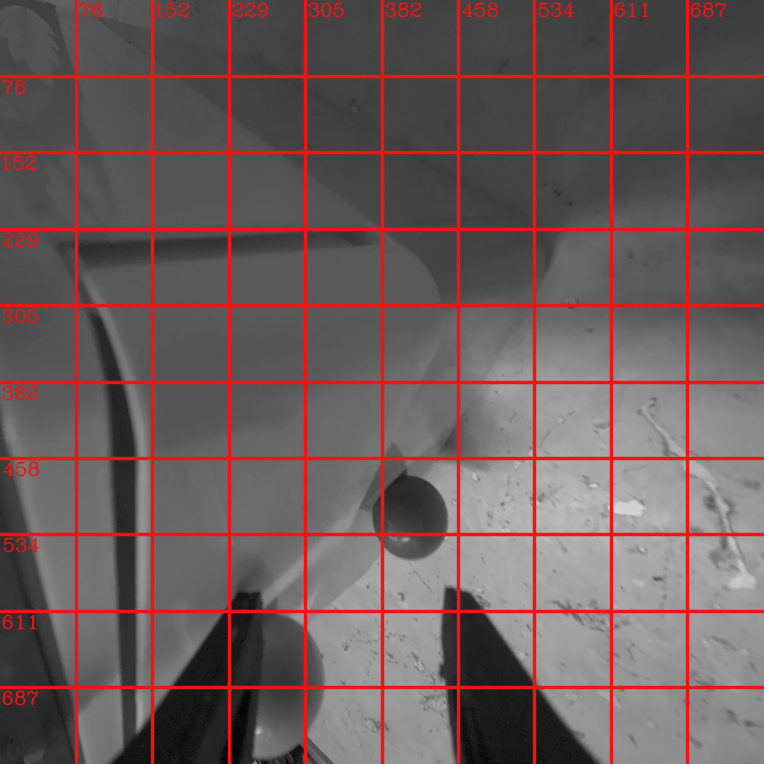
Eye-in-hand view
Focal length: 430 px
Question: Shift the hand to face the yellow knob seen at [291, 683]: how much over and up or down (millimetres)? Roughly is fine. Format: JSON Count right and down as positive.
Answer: {"right_mm": -12, "down_mm": 18}

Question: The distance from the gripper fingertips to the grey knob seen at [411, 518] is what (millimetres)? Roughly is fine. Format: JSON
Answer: {"estimate_mm": 62}

